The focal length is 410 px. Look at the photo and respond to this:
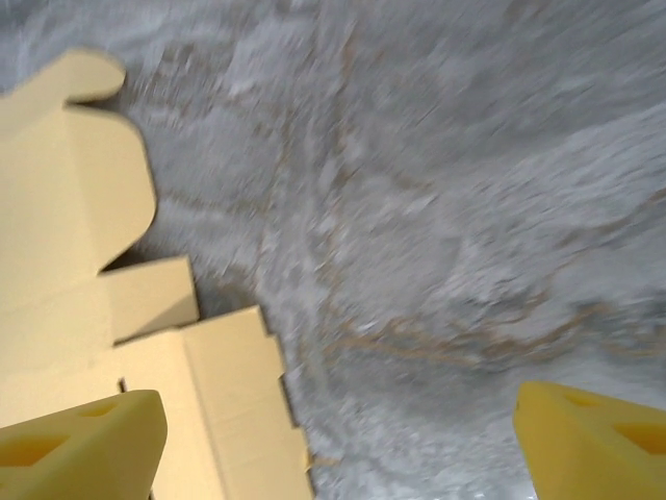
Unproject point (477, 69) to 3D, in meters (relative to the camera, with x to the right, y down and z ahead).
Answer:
(0.058, -0.074, 0.165)

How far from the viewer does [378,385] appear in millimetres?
180

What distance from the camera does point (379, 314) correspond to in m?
0.180

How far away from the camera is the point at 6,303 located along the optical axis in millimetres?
248

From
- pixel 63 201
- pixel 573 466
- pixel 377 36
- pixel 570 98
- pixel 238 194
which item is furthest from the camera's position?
pixel 63 201

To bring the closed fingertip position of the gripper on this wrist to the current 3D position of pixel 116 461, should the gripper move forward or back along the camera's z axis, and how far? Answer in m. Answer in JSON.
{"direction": "back", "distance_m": 0.018}

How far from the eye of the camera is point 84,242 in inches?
8.75

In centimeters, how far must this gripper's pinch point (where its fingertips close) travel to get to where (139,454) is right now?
4.3

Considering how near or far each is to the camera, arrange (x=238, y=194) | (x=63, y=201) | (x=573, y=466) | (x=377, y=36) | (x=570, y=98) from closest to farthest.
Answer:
(x=573, y=466)
(x=570, y=98)
(x=377, y=36)
(x=238, y=194)
(x=63, y=201)

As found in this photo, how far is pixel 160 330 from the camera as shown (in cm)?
21.1

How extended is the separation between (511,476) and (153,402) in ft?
0.464

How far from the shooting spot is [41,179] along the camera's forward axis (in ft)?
0.777

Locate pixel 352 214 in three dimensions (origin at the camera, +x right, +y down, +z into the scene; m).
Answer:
(0.008, -0.017, 0.185)

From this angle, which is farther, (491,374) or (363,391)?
(363,391)

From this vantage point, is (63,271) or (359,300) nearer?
(359,300)

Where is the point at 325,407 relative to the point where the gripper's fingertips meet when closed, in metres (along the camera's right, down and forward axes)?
(-0.005, 0.038, 0.096)

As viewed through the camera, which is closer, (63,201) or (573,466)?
(573,466)

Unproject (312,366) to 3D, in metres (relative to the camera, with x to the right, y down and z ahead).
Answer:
(-0.010, 0.055, 0.192)

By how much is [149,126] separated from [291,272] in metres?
0.124

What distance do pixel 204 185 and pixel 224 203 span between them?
1.6cm

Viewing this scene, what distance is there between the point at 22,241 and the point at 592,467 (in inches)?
11.62

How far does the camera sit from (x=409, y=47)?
6.91 inches

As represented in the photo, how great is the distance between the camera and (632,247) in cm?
14.4

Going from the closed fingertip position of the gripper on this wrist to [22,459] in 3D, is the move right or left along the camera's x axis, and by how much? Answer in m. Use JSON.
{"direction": "left", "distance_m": 0.056}

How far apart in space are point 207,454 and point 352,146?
15.6cm

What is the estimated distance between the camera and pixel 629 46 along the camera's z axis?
145 millimetres

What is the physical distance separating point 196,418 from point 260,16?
19.9cm
